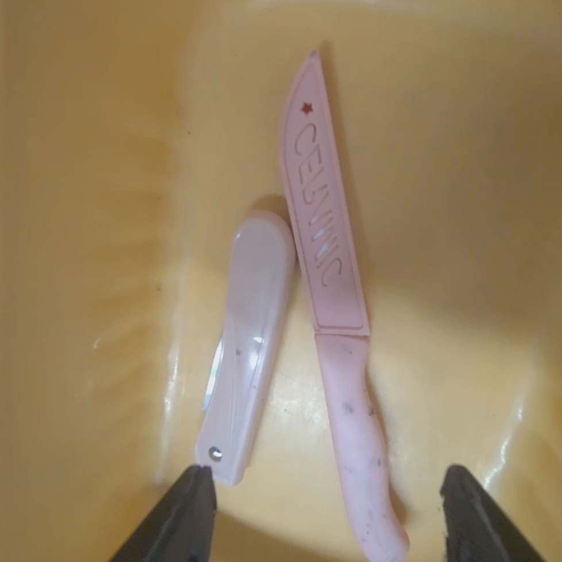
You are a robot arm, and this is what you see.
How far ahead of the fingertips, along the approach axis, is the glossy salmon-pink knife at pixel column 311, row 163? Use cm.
6.8
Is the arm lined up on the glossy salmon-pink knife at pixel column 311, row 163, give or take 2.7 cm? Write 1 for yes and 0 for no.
0
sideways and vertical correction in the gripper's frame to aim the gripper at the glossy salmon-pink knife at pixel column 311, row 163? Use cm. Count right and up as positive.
[-0.6, 5.6]
